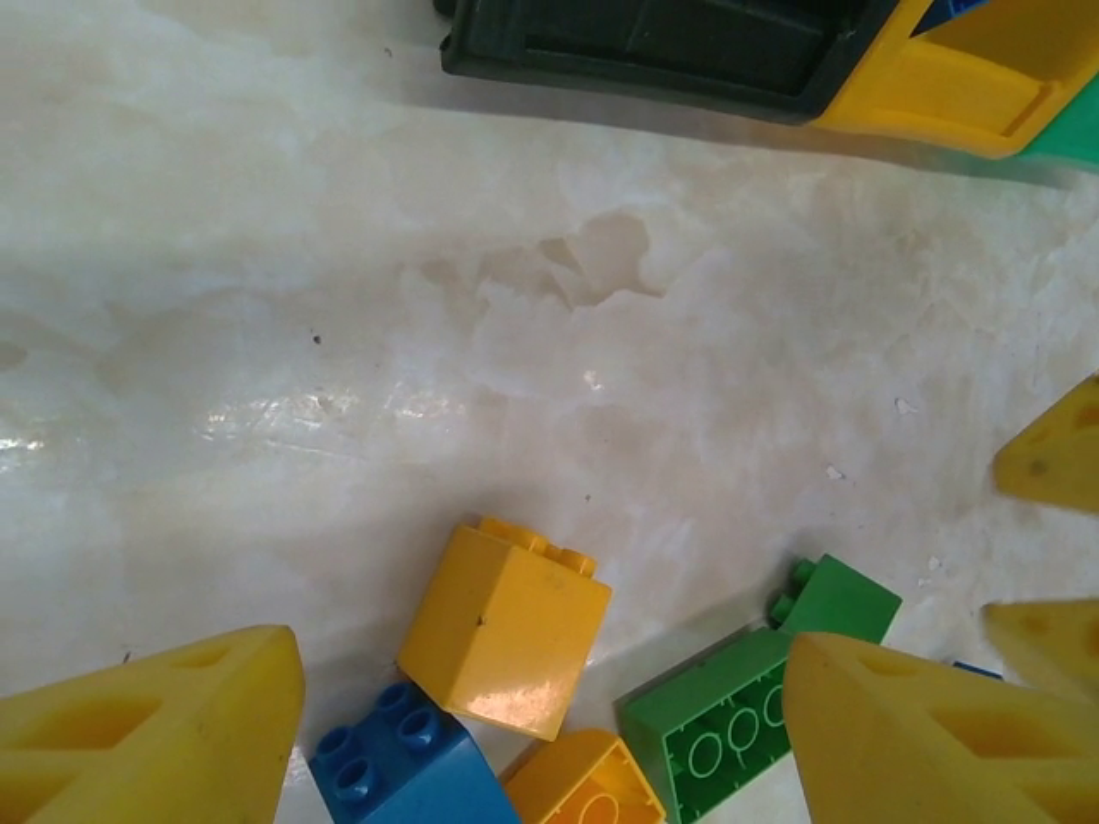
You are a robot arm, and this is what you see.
To bring the green brick at column 704, row 730 to the blue brick at column 406, row 764, should the robot move it toward the left or the right side of the image?
left
The yellow brick at column 502, row 636 stays where it is. Does the green brick at column 704, row 730 need to be moved left or right to reach it?
left
Would the yellow brick at column 502, row 636 turn out narrow enough for fingers spreading to 2.8 cm? (yes/no)
no
Toward the blue brick at column 406, row 764, does the yellow brick at column 502, row 636 need to move up or down in the image?
down
